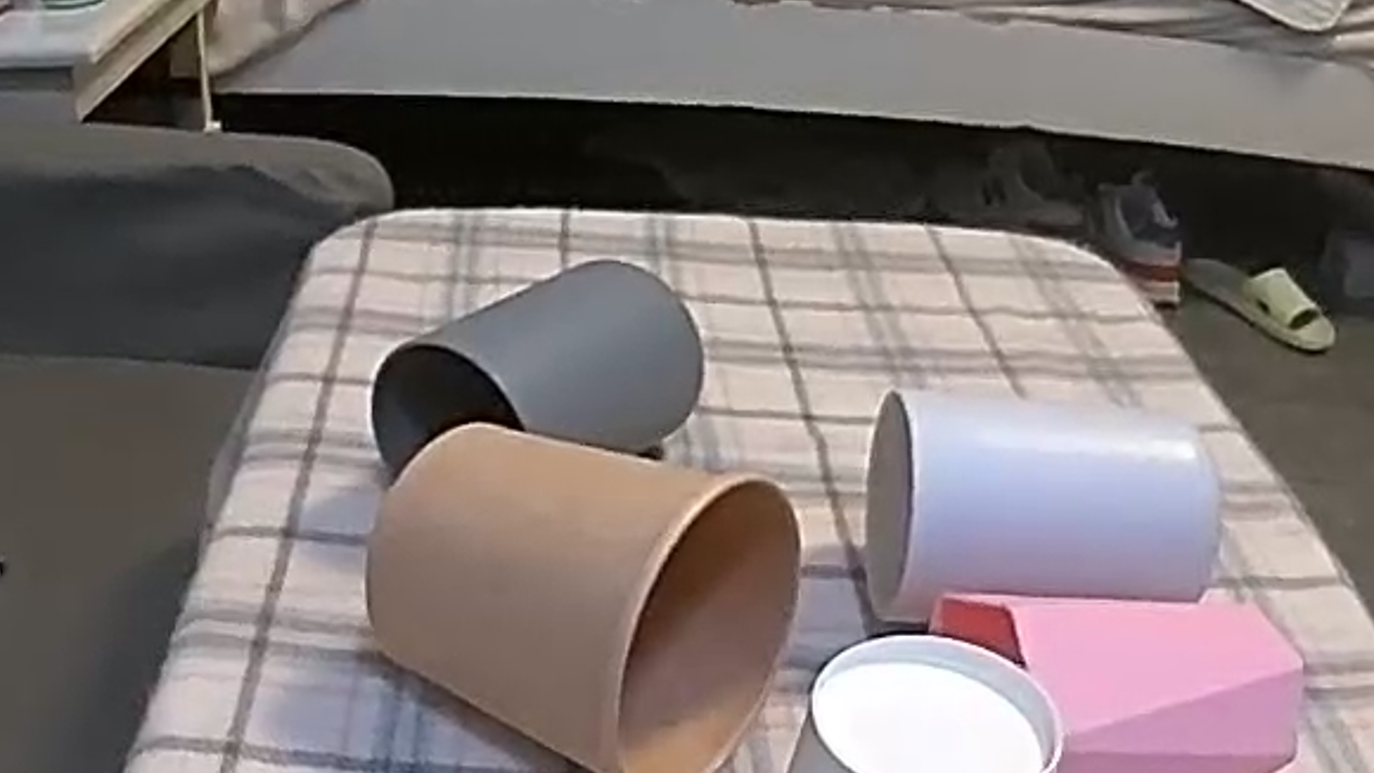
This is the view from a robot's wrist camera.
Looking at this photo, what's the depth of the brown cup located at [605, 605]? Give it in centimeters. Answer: That's 33.3 cm.
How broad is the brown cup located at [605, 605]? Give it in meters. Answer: Something like 0.075 m.
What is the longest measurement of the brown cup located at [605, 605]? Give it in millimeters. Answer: That's around 118 mm.
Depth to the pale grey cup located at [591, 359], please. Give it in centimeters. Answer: 47.0 cm or so.
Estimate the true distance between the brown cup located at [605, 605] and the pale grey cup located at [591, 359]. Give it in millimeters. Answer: That's roughly 153 mm.
